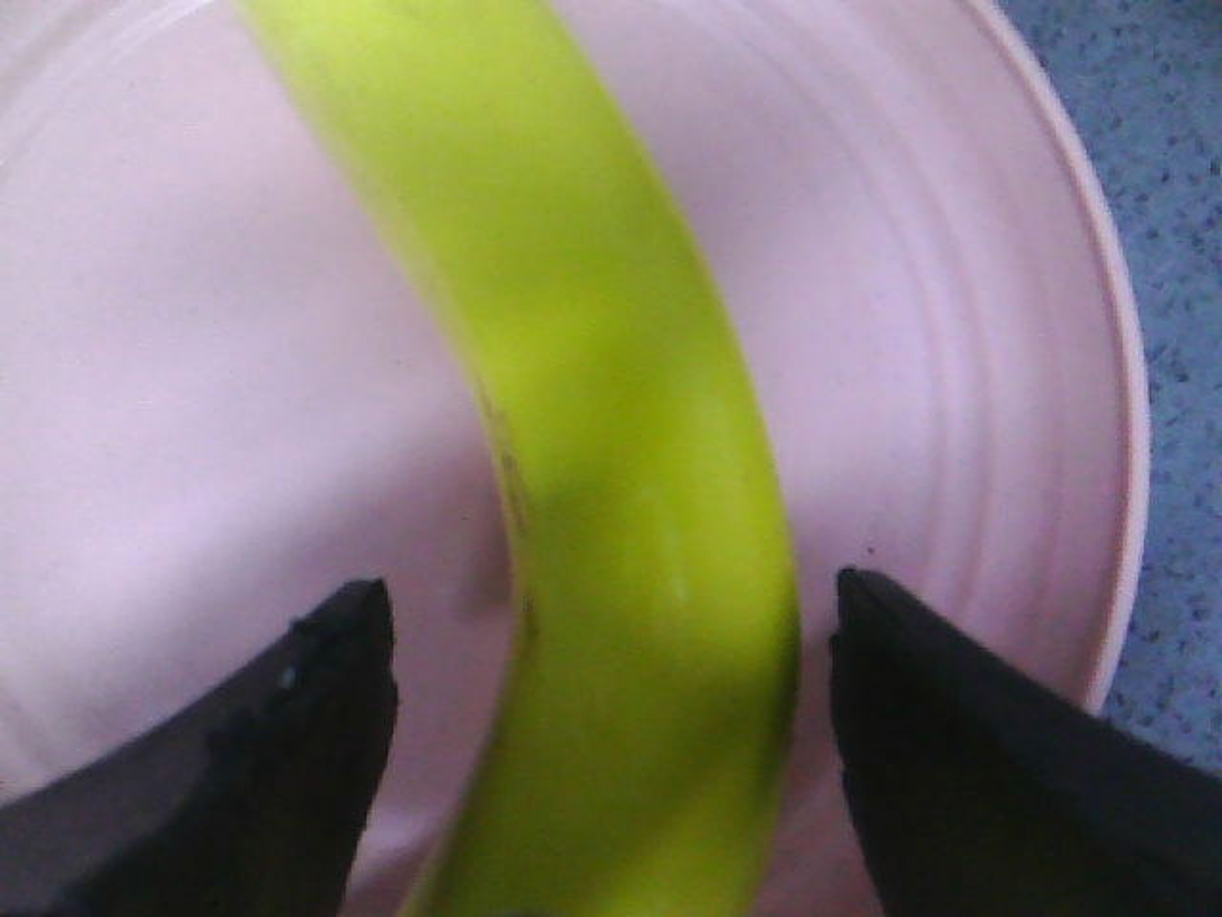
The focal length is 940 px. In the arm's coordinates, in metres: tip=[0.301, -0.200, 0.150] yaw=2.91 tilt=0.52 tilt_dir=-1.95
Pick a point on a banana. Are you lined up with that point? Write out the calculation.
Banana: pixel (621, 793)
Going straight down, the gripper lands at: (607, 686)
Error right in the image ≈ 0.002 m
Error up in the image ≈ -0.013 m
Image right, in the arm's axes = (cos(yaw), sin(yaw)) = (cos(2.91), sin(2.91)) = (-0.973, 0.230)
Image up, in the arm's axes = (-sin(yaw), cos(yaw)) = (-0.230, -0.973)
Move = error right × image right + error up × image up = 0.002 × (-0.973, 0.230) + (-0.013) × (-0.230, -0.973) = (0.001, 0.013) m
Goal = tip + move = (0.301, -0.200) + (0.001, 0.013) = (0.302, -0.187) m
Distance to move = √(0.001² + 0.013²) = 0.013 m
Lined up (within 0.02 m)? 0.013 < 0.02, so yes
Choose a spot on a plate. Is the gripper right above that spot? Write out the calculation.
Plate: pixel (239, 421)
Going straight down, the gripper lands at: (607, 686)
Error right in the image ≈ -0.054 m
Error up in the image ≈ 0.034 m
Image right, in the arm's axes = (cos(yaw), sin(yaw)) = (cos(2.91), sin(2.91)) = (-0.973, 0.230)
Image up, in the arm's axes = (-sin(yaw), cos(yaw)) = (-0.230, -0.973)
Move = error right × image right + error up × image up = -0.054 × (-0.973, 0.230) + 0.034 × (-0.230, -0.973) = (0.045, -0.046) m
Goal = tip + move = (0.301, -0.200) + (0.045, -0.046) = (0.346, -0.246) m
Distance to move = √(0.045² + (-0.046)²) = 0.064 m
Lined up (within 0.02 m)? 0.064 ≥ 0.02, so no
